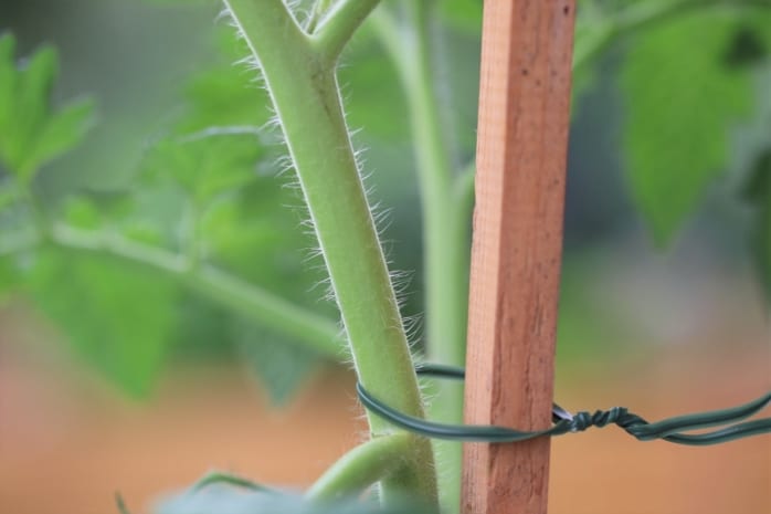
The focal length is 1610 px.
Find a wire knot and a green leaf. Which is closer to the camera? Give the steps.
Wire knot: at (598, 418), depth ≈ 29.4 cm
Green leaf: at (682, 114), depth ≈ 45.6 cm
Depths: 29.4 < 45.6
Answer: wire knot
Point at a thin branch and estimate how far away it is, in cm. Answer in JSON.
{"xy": [212, 287], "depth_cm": 41.1}
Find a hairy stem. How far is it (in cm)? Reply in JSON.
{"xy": [361, 467], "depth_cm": 28.5}
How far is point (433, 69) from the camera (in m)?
0.408
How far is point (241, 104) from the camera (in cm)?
45.6
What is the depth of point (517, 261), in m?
0.281
